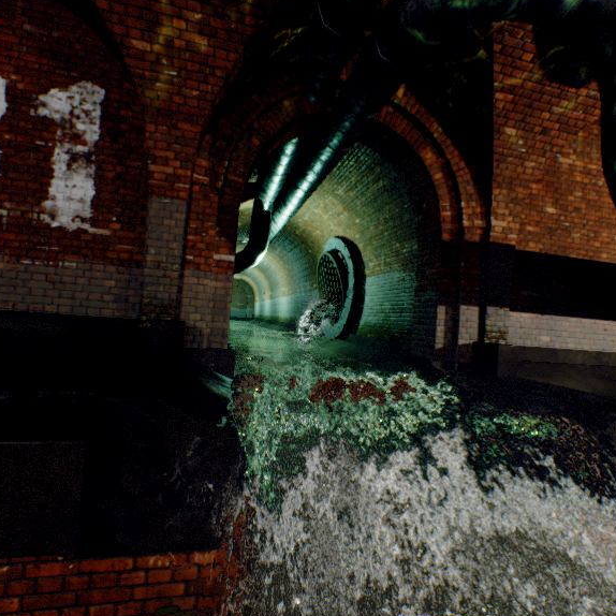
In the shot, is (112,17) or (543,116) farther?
(543,116)

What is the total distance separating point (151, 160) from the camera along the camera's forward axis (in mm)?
4157

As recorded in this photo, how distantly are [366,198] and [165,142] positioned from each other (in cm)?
554

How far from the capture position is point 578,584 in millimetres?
3219

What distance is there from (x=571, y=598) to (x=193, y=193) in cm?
549

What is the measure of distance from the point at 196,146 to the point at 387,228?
17.5 feet

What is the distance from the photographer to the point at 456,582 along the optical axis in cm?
312

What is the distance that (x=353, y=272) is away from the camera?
10.0 m

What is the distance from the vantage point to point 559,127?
5152 mm

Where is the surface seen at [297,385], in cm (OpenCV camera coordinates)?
(-17, 123, 550)

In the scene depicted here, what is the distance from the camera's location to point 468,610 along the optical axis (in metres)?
3.15

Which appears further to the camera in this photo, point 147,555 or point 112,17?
point 112,17

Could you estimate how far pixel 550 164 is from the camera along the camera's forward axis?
6053mm

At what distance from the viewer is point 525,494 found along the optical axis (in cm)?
297

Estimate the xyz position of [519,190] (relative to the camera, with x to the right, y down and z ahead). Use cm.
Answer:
(332, -185, 548)

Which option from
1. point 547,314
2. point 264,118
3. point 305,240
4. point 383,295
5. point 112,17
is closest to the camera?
point 112,17

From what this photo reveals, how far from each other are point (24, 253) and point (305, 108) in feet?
13.7

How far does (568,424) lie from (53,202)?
20.3 feet

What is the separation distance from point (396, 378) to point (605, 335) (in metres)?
3.85

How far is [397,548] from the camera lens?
2.98 m

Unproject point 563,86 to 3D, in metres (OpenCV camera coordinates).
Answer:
(3.47, -3.02, 4.75)

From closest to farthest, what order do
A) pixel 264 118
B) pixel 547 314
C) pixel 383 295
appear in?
1. pixel 264 118
2. pixel 547 314
3. pixel 383 295

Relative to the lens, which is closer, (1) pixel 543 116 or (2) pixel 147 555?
(2) pixel 147 555
